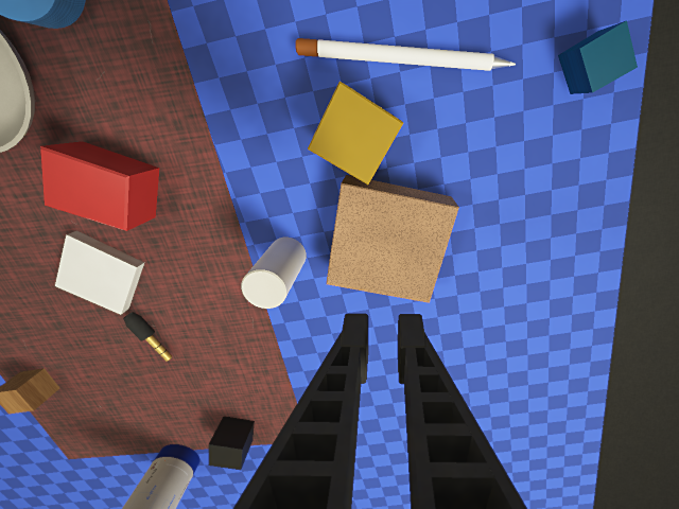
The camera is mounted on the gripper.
which of the cube @ x=598, y=59 and the plug @ x=145, y=333 does the camera see from farther away
1. the plug 2. the cube
-> 1.
How much distance separates the camera from the box @ x=389, y=239?
1. 4.5in 2. 9.0in 3. 12.7in 4. 6.4in
-> 2.
Camera distance of the block @ x=354, y=134?
1. 4.7in 2. 7.6in 3. 12.3in 4. 19.9in
-> 2.
The cylinder @ x=274, y=274 is how far from the camera?
1. 4.3in 2. 8.7in
-> 2.
Which of the pen @ x=399, y=54 or the tile @ x=98, y=273 is the shorter distance from the camera?
1. the tile 2. the pen
-> 2.
please estimate depth for the spot at x=440, y=251
1. 19.1in 2. 40.9in 3. 8.9in
-> 3.
Can you measure the box @ x=389, y=239 to the plug @ x=145, y=333?
1. 9.5in 2. 13.4in
-> 1.
